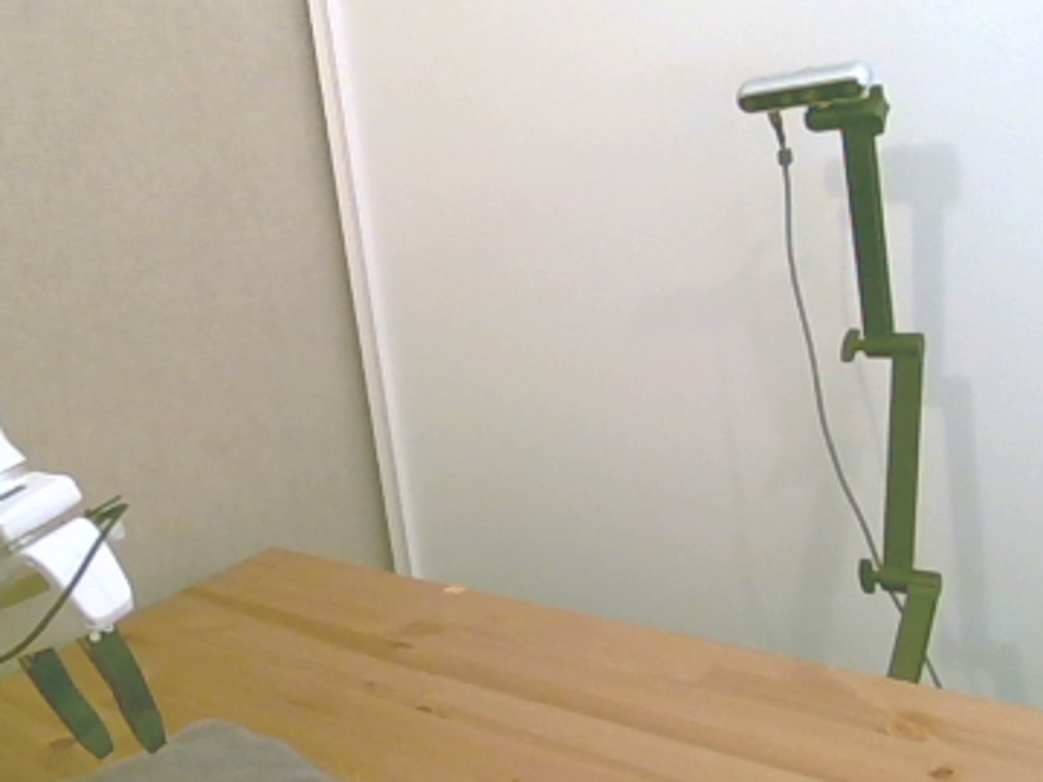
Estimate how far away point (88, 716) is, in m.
0.873
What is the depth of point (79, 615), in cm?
76.0
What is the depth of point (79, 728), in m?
0.866
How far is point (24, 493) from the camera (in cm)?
77.8
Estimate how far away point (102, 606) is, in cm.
75.5
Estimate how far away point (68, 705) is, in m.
0.865
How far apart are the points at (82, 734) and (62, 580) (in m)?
0.180
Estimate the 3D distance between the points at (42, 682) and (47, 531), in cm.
16.4
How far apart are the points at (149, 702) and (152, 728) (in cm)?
1.8
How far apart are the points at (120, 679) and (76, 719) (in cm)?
10.0
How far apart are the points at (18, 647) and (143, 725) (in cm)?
12.0
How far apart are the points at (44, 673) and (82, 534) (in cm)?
15.8
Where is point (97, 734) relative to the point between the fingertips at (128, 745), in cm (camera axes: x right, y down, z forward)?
-3.2, -0.1, 2.7
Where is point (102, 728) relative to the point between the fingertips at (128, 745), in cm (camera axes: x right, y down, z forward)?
-2.9, -0.4, 3.1
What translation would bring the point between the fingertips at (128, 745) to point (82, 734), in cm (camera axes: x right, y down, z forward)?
-4.0, -0.3, 2.0
